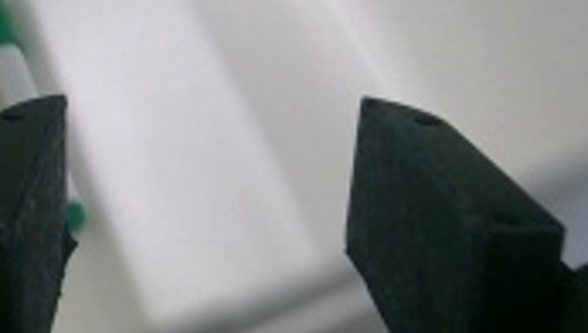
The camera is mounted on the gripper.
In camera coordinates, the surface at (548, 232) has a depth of 76 millimetres.
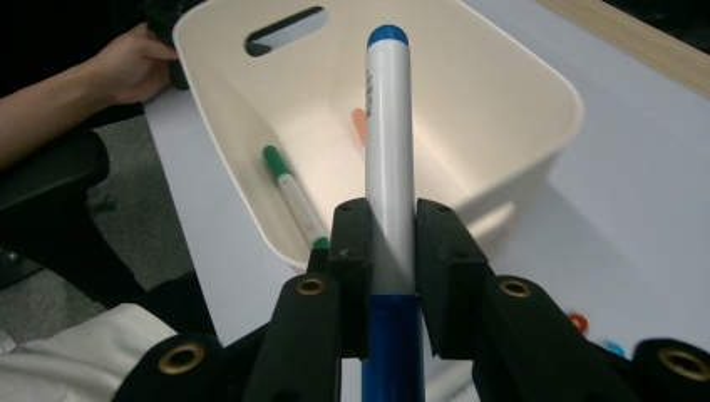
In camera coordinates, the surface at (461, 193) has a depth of 328 millimetres.
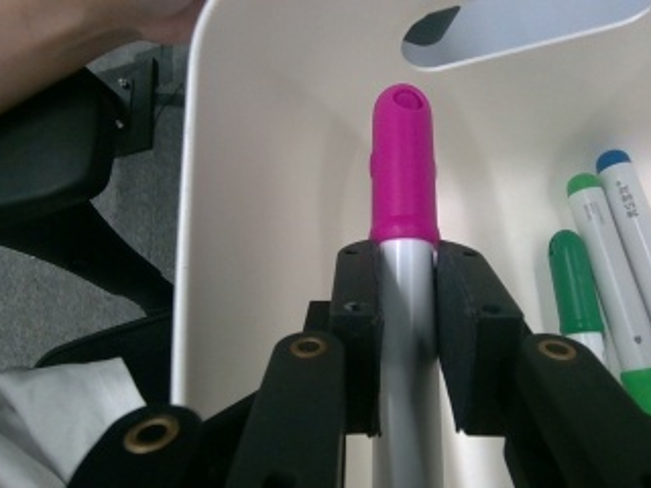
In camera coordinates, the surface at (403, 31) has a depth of 139 millimetres.
